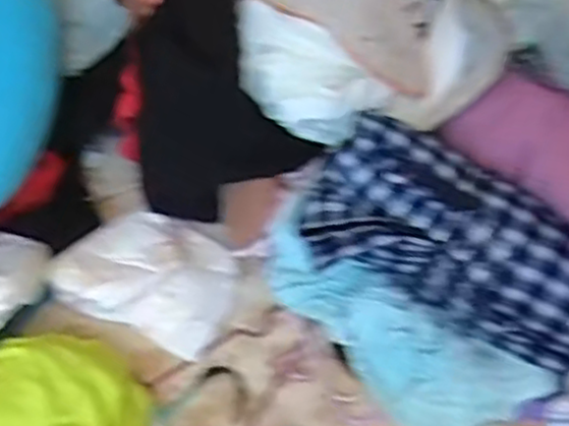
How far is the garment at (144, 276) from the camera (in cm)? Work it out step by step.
Endpoints: (56, 257), (219, 331)
Actual span ≈ 16.9 cm
Span in pixels = √((219 - 56)² + (331 - 257)²) = 179 px
Focal length ≈ 750 px
Depth = focal length · actual span / span in pixels = 750 · 16.9 / 179 = 70.8 cm
